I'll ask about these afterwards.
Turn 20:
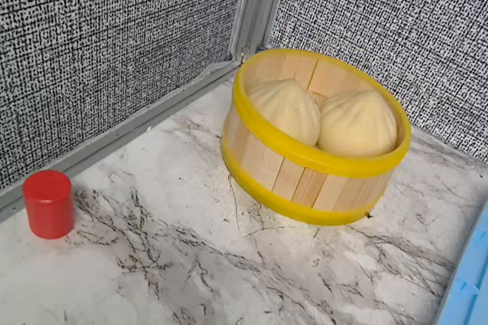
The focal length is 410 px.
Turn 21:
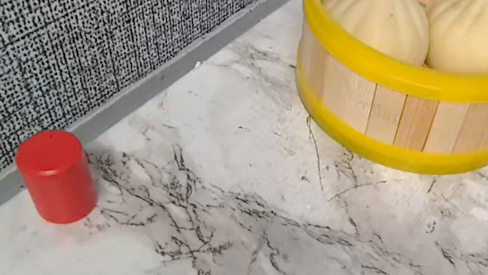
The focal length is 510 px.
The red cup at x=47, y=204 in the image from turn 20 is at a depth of 266 mm.
